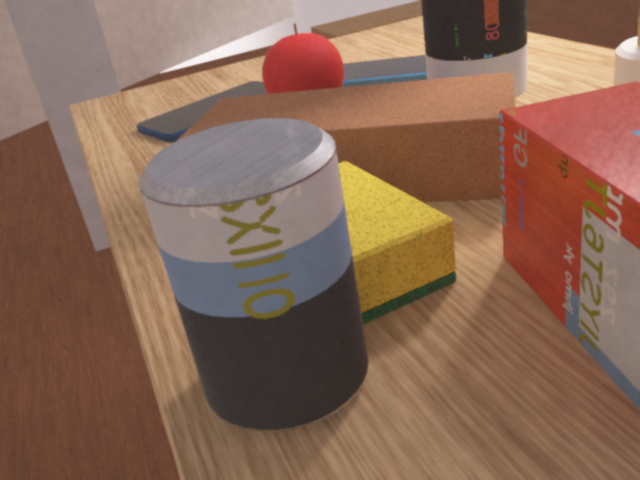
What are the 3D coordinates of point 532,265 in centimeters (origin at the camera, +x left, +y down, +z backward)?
(-10.2, 1.2, -32.0)

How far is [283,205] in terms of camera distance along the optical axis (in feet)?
0.731

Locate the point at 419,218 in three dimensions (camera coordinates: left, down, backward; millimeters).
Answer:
(-49, -11, -331)

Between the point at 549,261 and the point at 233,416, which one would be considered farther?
the point at 549,261

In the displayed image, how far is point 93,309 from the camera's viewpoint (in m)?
2.028

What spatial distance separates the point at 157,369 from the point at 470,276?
0.165m

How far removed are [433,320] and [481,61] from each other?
1.018 feet

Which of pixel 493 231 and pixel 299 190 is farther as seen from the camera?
pixel 493 231

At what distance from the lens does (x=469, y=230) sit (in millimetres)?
389

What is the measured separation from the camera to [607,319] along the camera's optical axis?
25.9 centimetres

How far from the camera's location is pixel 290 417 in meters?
0.262

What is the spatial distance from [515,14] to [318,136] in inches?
14.53

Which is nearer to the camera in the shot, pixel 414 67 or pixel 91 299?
pixel 414 67

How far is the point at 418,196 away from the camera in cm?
42.8

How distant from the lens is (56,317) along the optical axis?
2.021 metres

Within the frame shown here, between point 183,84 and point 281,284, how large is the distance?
0.623 meters

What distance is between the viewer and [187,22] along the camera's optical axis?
4855mm

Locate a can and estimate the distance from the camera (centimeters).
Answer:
[261, 269], 23.0 centimeters
